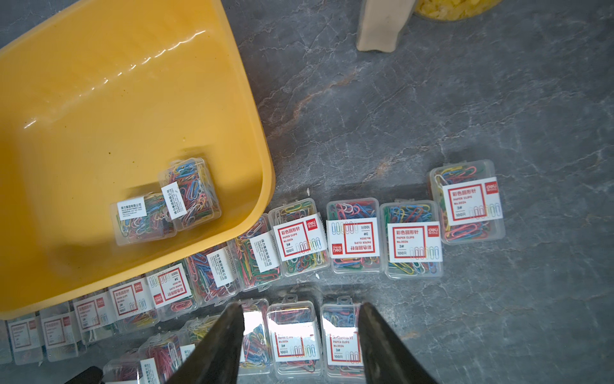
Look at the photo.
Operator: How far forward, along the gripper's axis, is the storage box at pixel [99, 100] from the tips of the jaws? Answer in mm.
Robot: 234 mm
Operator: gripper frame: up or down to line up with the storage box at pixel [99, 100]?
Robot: up
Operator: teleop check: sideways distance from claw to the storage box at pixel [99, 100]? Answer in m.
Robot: left by 0.264 m
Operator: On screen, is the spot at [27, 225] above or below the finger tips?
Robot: above
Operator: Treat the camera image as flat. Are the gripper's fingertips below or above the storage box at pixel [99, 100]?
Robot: below
